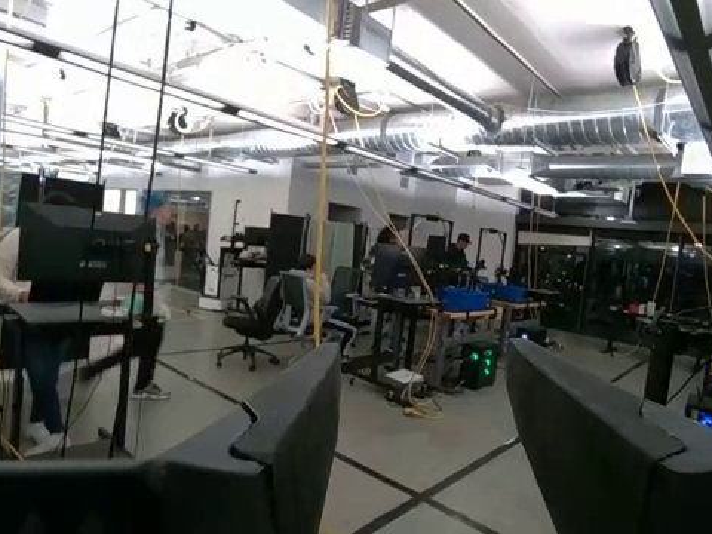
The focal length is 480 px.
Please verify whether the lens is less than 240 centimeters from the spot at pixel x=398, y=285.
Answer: no
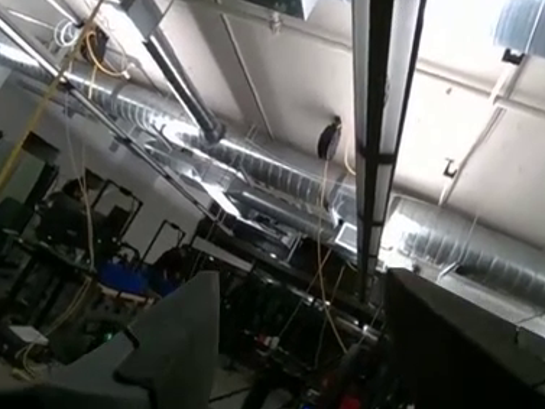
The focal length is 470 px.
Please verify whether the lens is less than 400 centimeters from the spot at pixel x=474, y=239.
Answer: no
